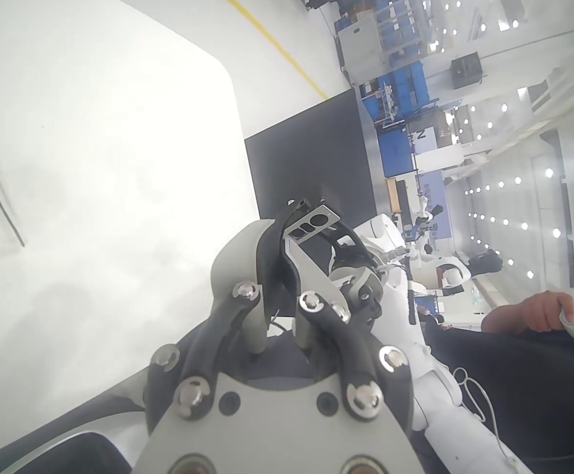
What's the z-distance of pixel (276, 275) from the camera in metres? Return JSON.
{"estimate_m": 0.124}
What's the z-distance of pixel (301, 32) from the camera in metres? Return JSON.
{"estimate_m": 3.174}
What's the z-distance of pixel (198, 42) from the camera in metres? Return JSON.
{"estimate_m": 1.456}
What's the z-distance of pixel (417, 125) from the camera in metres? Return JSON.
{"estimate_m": 5.500}
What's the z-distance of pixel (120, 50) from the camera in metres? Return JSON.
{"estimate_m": 0.349}
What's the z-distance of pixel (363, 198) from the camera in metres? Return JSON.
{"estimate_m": 0.729}
